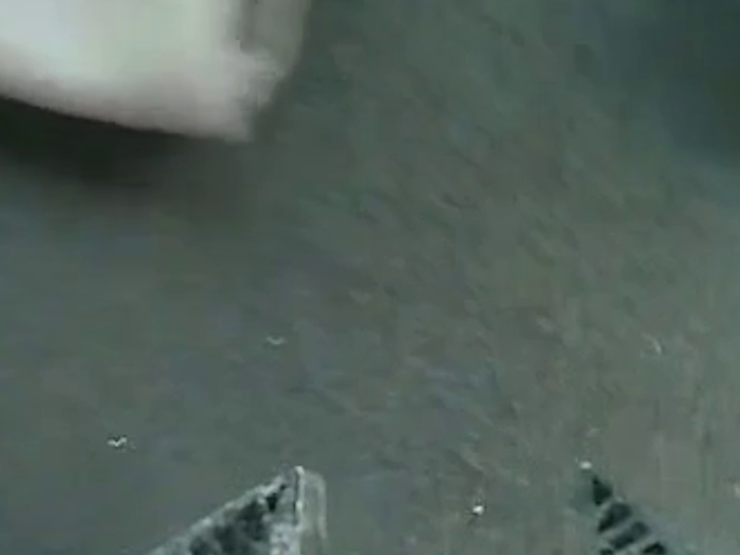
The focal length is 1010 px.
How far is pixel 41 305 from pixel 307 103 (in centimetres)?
7.3

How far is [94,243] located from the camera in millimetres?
218

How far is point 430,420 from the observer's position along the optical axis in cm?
22.6

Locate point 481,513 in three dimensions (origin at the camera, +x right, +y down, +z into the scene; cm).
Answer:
(2.5, 5.4, 22.8)

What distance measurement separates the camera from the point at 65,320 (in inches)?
8.62

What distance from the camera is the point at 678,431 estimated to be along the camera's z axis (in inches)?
9.02

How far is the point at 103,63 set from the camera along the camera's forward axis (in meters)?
0.20

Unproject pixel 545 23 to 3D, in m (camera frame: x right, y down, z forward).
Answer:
(0.038, -0.054, 0.222)

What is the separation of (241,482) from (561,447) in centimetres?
7.3

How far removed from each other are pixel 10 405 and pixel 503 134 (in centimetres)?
12.3

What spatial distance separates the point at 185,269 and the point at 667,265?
0.350 feet

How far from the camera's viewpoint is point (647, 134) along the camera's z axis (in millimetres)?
225

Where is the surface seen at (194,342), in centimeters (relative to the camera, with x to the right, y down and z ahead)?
(-3.9, 1.4, 22.1)

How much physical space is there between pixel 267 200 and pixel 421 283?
0.04 m

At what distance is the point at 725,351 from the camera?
229 mm

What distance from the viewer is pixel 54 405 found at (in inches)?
8.66

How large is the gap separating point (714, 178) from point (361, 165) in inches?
3.08

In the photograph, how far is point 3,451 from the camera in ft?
0.72
